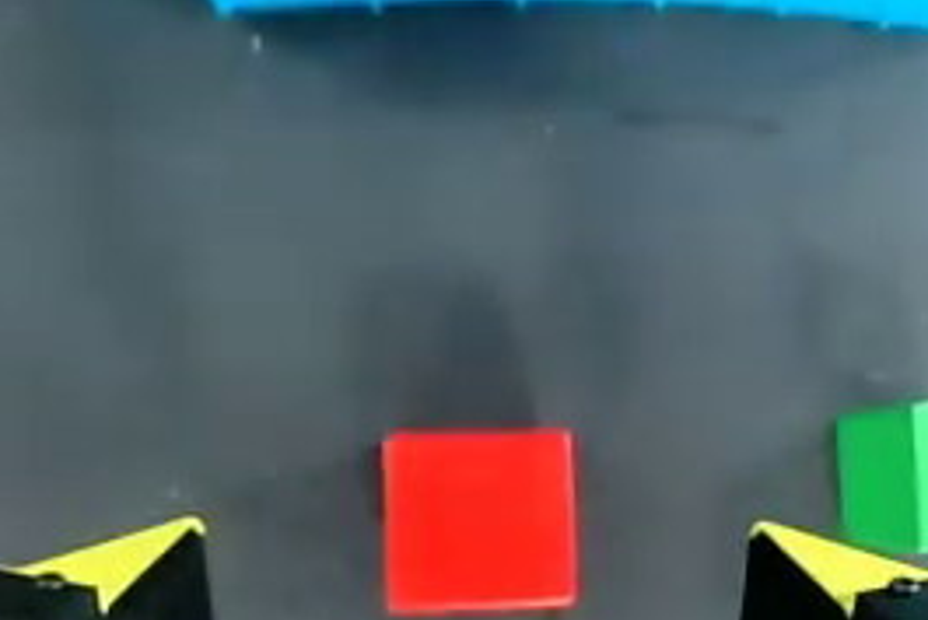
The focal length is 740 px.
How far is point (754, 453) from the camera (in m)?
0.14
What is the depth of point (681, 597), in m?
0.14
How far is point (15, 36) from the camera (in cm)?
16.2
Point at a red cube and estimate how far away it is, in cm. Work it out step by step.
Position in the image: (481, 506)
Opposite edges: (388, 524), (573, 519)
Span in the image = √((573 − 388)² + (524 − 519)²) = 185 px
Actual span ≈ 3.0 cm
Depth = focal length × actual span / span in the image = 740 × 3.0 / 185 = 12.0 cm
